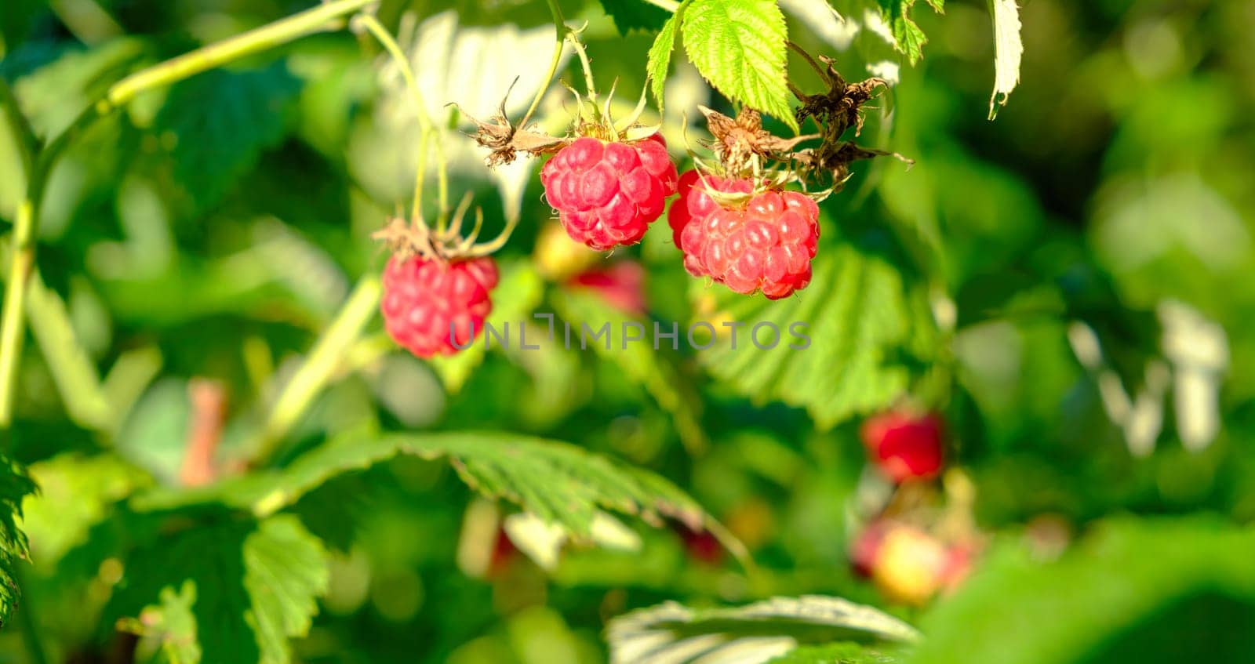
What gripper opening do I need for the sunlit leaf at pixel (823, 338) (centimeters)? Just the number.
3.7

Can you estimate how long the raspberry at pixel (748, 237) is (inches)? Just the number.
0.7

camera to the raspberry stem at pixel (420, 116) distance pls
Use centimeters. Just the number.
22.7

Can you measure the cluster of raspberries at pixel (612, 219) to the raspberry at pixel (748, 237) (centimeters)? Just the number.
1.6

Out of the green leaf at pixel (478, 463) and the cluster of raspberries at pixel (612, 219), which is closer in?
cluster of raspberries

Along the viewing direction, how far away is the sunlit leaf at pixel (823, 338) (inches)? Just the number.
10.5

